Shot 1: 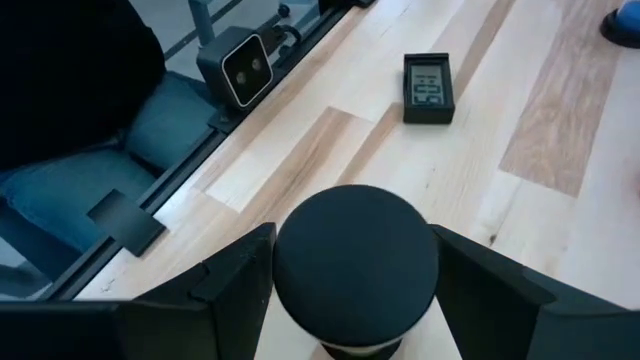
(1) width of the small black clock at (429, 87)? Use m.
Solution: approximately 0.035 m
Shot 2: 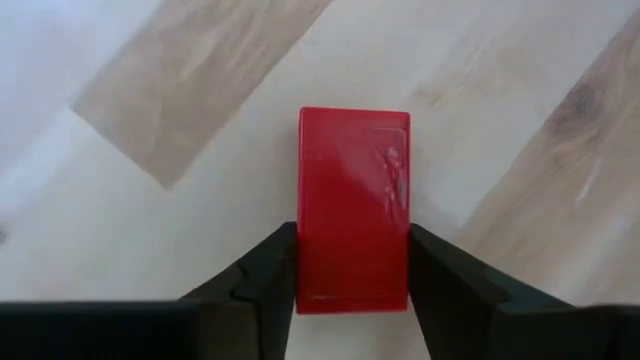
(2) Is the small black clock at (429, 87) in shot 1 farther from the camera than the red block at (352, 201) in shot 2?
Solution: yes
